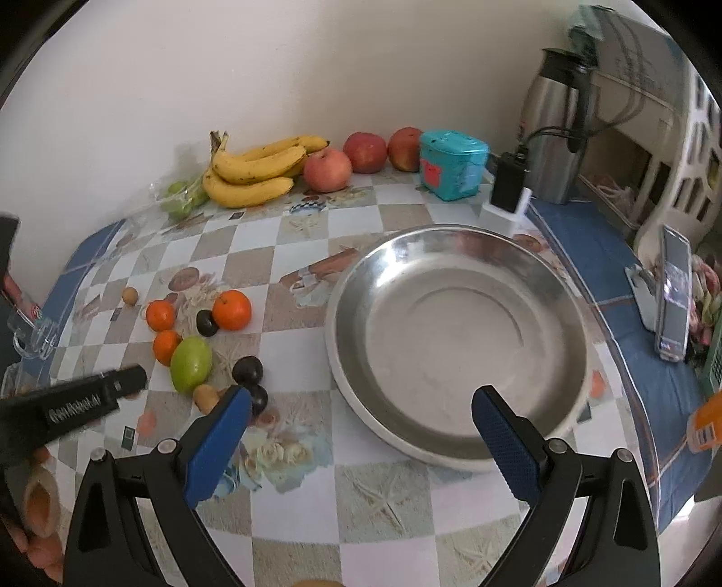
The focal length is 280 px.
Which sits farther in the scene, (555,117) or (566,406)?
(555,117)

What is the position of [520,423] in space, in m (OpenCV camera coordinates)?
(0.054, 0.038, 0.076)

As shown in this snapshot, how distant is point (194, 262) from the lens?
1.070 feet

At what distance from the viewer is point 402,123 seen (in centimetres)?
42.8

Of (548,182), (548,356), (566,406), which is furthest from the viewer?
(548,182)

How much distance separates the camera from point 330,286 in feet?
0.916

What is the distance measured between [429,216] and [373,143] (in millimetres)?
168

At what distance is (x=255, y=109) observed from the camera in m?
0.382

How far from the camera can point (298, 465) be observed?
0.586 feet

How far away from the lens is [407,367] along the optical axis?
0.221 m

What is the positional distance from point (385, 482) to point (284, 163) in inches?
16.34

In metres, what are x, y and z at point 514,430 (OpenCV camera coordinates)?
(0.050, 0.039, 0.073)

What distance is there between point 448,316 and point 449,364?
4.9cm

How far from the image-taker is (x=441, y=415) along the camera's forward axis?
19.4cm

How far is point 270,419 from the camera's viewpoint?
0.663 ft

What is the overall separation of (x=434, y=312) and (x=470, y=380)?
7.3 centimetres

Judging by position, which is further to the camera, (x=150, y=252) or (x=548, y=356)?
(x=150, y=252)

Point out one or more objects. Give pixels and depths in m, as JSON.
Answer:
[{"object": "charger stand", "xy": [508, 194], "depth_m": 0.276}, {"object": "teal box", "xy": [452, 165], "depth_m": 0.311}, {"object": "steel flask", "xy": [547, 163], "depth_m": 0.331}, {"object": "steel bowl", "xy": [456, 343], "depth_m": 0.230}, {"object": "brown fruit", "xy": [206, 398], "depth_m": 0.194}]
